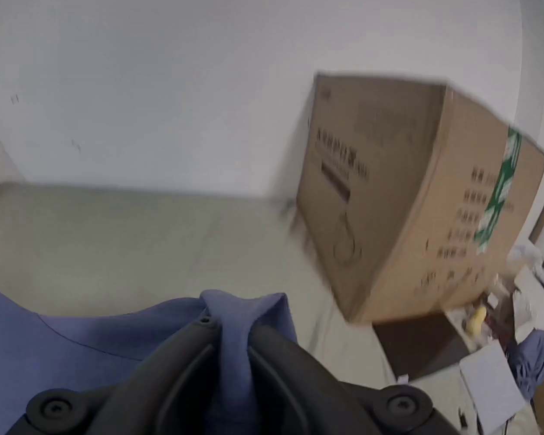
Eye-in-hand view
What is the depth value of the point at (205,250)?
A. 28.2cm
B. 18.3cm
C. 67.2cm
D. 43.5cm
C
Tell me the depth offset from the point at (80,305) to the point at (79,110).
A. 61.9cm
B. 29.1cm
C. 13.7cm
B
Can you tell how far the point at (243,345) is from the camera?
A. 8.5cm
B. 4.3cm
A
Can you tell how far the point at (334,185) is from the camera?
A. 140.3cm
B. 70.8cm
B
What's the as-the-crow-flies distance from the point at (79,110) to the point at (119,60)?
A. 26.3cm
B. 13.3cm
A
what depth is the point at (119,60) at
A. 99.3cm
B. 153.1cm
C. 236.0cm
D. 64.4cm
D
